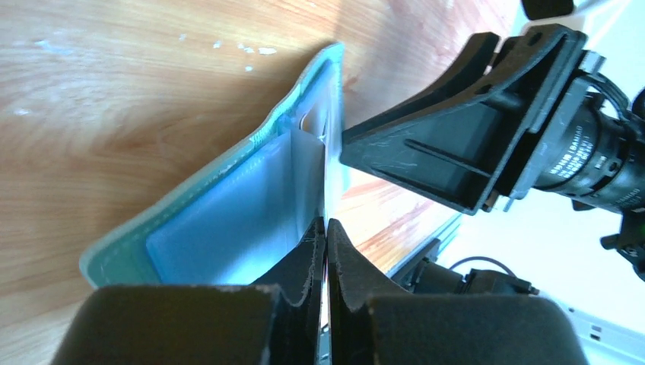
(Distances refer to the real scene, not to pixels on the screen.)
The direct distance between pixel (319,218) and pixel (71,194) works out to 0.087 m.
The direct distance between pixel (19,196) and pixel (171,149) works out to 0.046 m.
The direct distance between pixel (317,63) and pixel (595,256) works out to 0.676 m.
In this image, the depth of pixel (317,63) is roughly 0.171 m.
Pixel (615,74) has a depth from the camera of 0.534 m.
